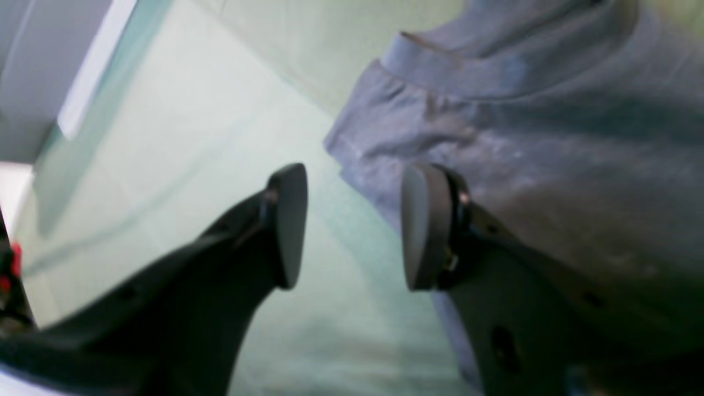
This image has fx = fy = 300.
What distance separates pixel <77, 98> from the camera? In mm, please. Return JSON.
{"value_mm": 452}
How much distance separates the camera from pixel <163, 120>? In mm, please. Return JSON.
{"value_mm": 358}
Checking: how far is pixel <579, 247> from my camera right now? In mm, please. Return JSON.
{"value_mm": 179}
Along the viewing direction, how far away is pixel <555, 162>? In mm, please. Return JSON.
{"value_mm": 187}
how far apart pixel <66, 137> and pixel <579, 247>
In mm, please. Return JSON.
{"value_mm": 677}
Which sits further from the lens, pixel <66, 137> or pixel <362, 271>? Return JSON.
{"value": "pixel <66, 137>"}
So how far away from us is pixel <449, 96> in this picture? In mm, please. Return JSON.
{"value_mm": 214}
